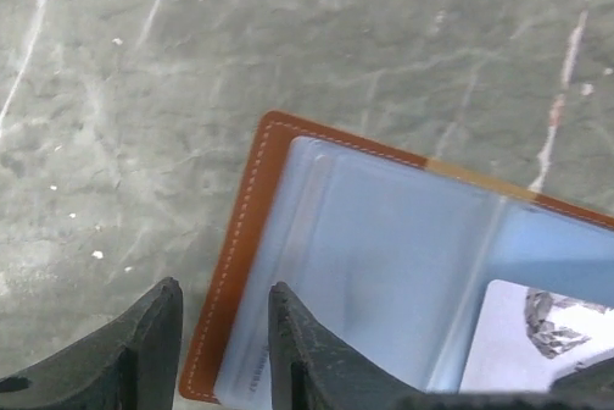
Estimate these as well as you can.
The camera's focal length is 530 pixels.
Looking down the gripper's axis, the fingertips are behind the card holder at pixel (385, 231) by 33 mm.
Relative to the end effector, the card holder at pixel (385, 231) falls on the right.
